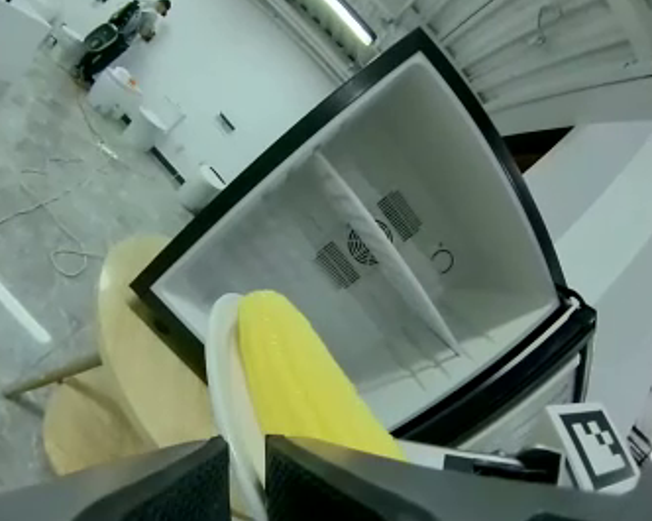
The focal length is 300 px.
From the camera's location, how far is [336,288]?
574mm

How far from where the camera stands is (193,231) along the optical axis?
31.3 centimetres

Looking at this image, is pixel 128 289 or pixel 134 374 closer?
pixel 134 374

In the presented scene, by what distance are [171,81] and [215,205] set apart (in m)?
4.105

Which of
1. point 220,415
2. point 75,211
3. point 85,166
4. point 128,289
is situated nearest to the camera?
point 220,415

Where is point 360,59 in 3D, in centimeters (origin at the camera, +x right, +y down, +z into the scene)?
(54.3, -254.6, 358.0)

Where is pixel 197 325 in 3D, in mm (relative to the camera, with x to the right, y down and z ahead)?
(-163, 83, 348)

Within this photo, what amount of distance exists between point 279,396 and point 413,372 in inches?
15.70

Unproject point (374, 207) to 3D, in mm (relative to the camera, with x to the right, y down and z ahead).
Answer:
(87, -95, 551)

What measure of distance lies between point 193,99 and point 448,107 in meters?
3.972

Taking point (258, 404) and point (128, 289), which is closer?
point (258, 404)

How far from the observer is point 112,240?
1.480 meters

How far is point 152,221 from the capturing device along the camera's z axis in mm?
2120

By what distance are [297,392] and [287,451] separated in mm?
42

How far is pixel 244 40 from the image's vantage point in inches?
132.33

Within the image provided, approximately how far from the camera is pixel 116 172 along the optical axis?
6.935 ft

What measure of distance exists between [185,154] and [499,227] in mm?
3861

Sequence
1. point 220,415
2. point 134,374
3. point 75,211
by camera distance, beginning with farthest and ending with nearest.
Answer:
point 75,211 → point 134,374 → point 220,415

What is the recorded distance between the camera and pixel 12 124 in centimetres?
115.0

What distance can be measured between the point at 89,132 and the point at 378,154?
2905mm

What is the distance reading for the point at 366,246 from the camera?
0.545m

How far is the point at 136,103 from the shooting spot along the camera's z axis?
2856 millimetres

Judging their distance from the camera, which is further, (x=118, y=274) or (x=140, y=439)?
(x=140, y=439)
